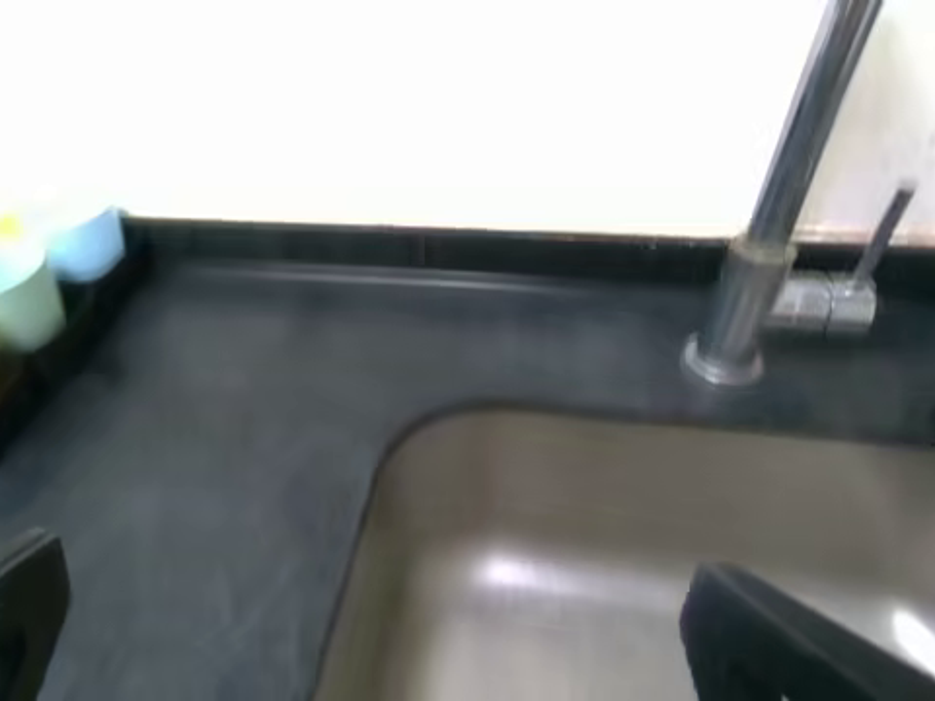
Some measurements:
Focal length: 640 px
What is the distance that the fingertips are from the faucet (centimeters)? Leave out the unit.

38.2

